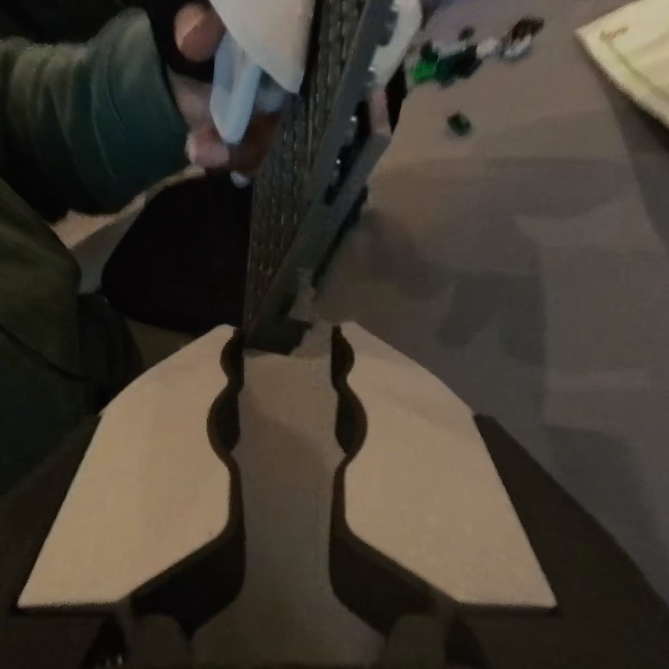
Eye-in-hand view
Prompt: Checking: how far is the point at (218, 250) from my camera right now?
Response: ~31.7 centimetres.

Prompt: Estimate depth: the point at (649, 177).
Response: ~25.0 centimetres.

Prompt: Say the depth of the point at (227, 445).
Response: ~10.4 centimetres.

Prompt: Given the point at (242, 43) and the point at (560, 384), return the one closer to the camera.
Response: The point at (242, 43).

